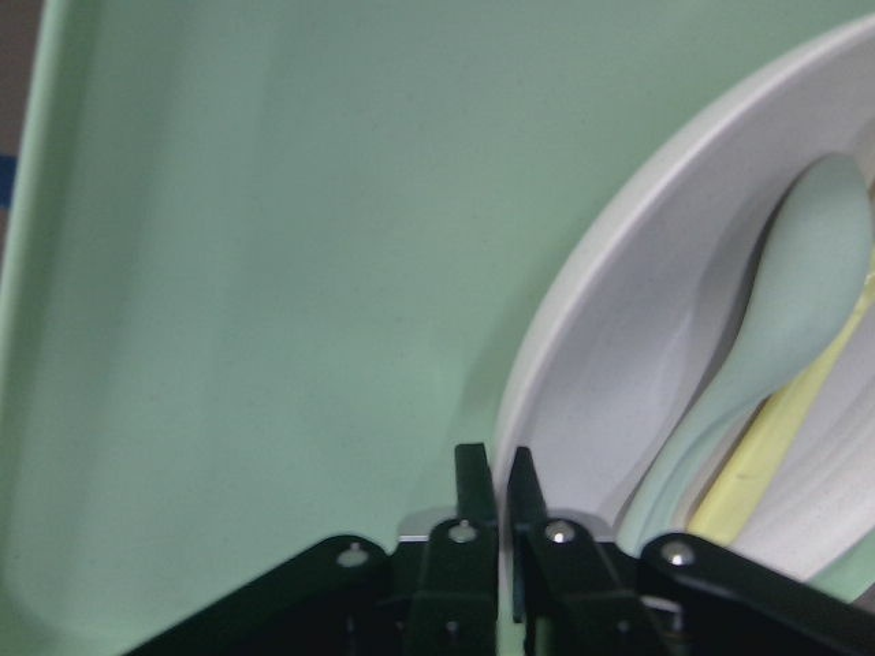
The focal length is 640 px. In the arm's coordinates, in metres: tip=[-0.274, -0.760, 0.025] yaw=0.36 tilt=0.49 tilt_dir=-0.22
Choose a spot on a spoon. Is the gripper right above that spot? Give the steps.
Spoon: pixel (812, 267)
Going straight down, the gripper lands at: (444, 414)
Offset right in the picture: about 0.096 m
Offset up in the picture: about 0.041 m
Picture right, in the arm's axes = (cos(yaw), sin(yaw)) = (cos(0.36), sin(0.36)) = (0.936, 0.352)
Picture up, in the arm's axes = (-sin(yaw), cos(yaw)) = (-0.352, 0.936)
Move = offset right * picture right + offset up * picture up = 0.096 * (0.936, 0.352) + 0.041 * (-0.352, 0.936) = (0.075, 0.072) m
Goal = tip + move = (-0.274, -0.760) + (0.075, 0.072) = (-0.199, -0.688) m
Length of the move = sqrt(0.075^2 + 0.072^2) = 0.104 m
Lined up (within 0.02 m)? 0.104 >= 0.02, so no
